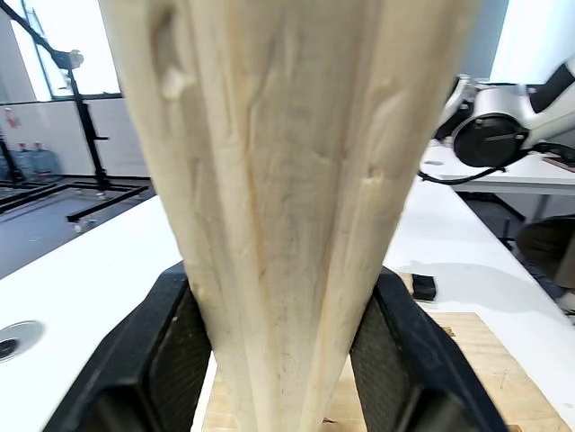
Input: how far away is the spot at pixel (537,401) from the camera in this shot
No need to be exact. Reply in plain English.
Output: The distance from the camera to the spot at pixel (537,401) is 0.20m.
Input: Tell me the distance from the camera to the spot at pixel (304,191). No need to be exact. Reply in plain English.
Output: The spot at pixel (304,191) is at a depth of 0.05m.
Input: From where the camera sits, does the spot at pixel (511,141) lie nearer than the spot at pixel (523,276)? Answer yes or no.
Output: Yes
